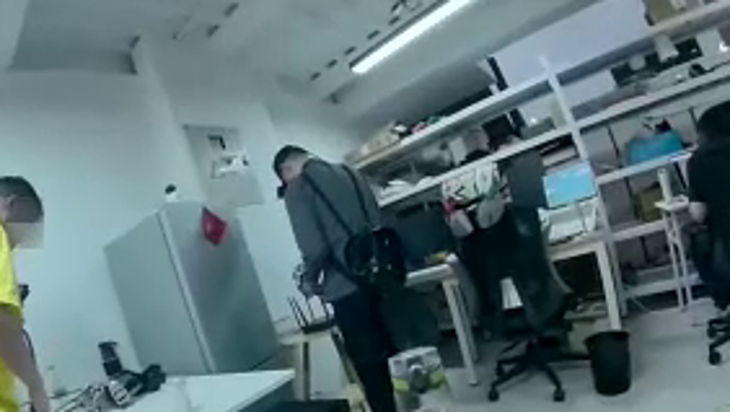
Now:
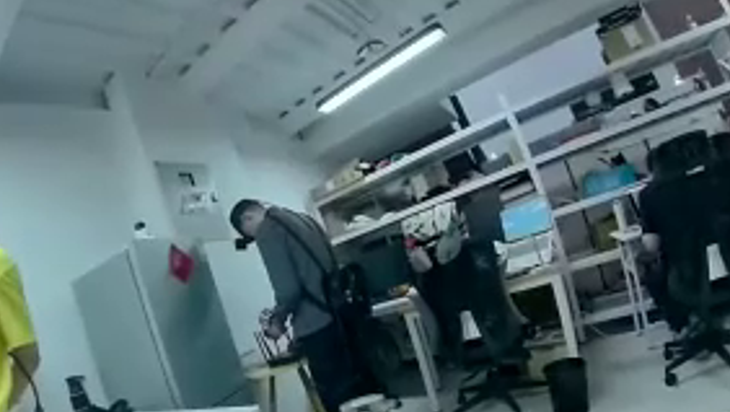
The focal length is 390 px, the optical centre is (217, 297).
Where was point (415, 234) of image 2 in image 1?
[455, 197]
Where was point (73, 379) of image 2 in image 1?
[106, 345]
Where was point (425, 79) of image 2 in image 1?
[462, 39]
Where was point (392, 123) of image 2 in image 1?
[428, 84]
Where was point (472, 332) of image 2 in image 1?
[513, 301]
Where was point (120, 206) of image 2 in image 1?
[150, 170]
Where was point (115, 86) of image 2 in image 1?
[141, 50]
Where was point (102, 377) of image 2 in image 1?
[134, 342]
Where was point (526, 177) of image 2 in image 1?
[569, 141]
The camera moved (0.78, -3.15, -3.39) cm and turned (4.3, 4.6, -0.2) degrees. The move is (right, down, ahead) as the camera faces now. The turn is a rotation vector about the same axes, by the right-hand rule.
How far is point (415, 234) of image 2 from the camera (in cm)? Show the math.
Match in image 1: (455, 197)
Lens distortion: too large to triangulate
Depth ≈ 186.0 cm
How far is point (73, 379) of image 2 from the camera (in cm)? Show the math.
Match in image 1: (106, 345)
Lens distortion: small
With the camera's turn undone = (106, 345) rotated by (-4.3, -4.6, 0.2) degrees = (69, 376)
Disparity in x = 69 - 73 = -4 px, too small to triangulate
Depth ≈ 191.1 cm
